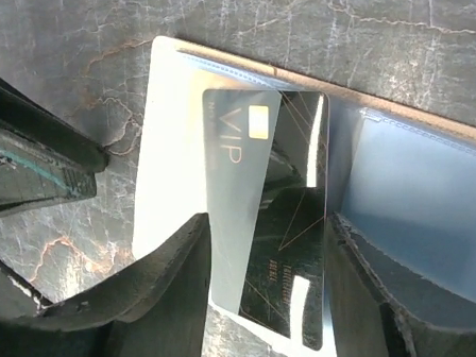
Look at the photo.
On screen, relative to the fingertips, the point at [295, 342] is lower.
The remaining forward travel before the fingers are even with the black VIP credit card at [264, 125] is 2.6 centimetres.
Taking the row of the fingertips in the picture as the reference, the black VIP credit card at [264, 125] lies above it.
